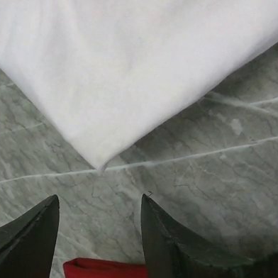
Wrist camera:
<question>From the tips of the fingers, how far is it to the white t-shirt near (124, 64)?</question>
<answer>7.2 cm.</answer>
